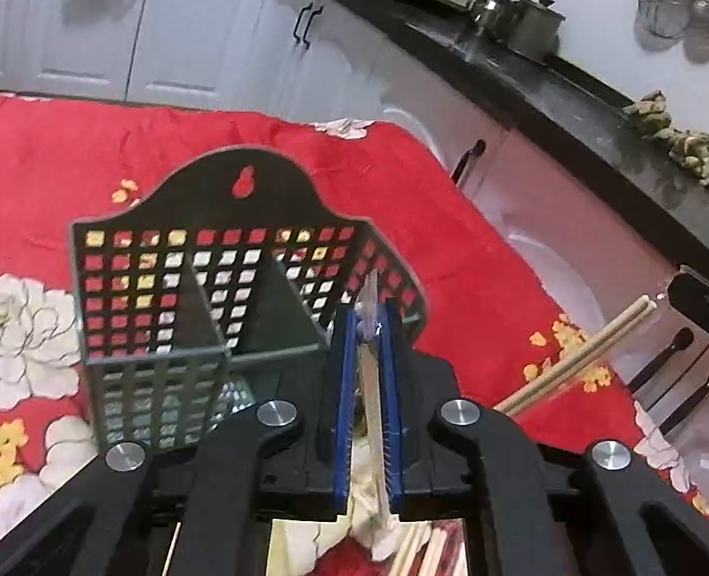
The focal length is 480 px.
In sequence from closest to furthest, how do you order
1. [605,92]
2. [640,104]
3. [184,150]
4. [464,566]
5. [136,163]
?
[464,566]
[136,163]
[184,150]
[640,104]
[605,92]

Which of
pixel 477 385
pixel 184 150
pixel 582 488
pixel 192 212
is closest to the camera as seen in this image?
pixel 582 488

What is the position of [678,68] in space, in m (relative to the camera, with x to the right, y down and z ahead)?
(0.737, -0.461, 0.827)

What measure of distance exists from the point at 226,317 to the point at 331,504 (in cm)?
23.1

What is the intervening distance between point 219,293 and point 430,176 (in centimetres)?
42.5

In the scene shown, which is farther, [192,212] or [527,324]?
[527,324]

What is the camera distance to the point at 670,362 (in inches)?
17.04

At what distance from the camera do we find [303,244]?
281 mm

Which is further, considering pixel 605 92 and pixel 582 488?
pixel 605 92

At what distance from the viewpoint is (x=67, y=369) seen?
0.859 ft

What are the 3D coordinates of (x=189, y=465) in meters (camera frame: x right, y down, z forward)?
(-0.027, 0.031, 0.074)

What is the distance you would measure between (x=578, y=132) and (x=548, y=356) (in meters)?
0.285

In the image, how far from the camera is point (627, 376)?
1.537 feet

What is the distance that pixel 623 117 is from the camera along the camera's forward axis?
0.893 m

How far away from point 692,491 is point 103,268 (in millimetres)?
504

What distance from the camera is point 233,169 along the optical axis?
8.77 inches

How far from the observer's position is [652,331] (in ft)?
1.479

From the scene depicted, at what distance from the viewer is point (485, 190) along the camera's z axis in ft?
2.186

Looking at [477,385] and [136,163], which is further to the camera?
[136,163]

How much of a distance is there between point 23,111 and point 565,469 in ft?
1.908

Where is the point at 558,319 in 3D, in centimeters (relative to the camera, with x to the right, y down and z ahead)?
(21.4, 3.9, 48.2)

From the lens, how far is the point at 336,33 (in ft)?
3.357

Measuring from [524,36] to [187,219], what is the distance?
44.63 inches
